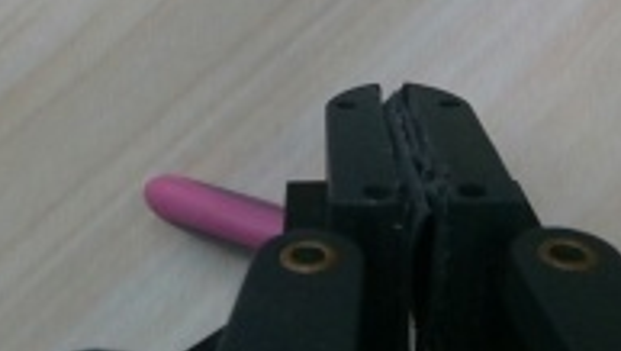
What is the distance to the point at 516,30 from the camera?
0.13 m

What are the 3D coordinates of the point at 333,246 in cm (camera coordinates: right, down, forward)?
(0.2, 0.7, 7.2)

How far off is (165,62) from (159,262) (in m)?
0.04

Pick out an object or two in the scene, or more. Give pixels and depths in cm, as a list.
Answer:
- pink handle (197,204): 12.5 cm

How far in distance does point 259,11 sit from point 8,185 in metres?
0.06

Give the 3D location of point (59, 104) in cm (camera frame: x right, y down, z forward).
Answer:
(-5.2, -1.5, 14.5)

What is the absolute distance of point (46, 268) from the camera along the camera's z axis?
13.6cm

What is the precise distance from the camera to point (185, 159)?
13.6 centimetres

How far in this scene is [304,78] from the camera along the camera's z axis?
0.441ft

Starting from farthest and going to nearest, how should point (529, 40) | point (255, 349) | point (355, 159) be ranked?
point (529, 40), point (355, 159), point (255, 349)

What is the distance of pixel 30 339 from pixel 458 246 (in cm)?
9.1

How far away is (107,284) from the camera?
132mm

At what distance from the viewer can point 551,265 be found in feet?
0.22

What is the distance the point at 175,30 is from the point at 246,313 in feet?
0.30

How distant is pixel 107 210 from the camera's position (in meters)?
0.14

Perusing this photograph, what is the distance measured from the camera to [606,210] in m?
0.12

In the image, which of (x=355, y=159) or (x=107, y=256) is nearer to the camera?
(x=355, y=159)

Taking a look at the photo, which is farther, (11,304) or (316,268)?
(11,304)
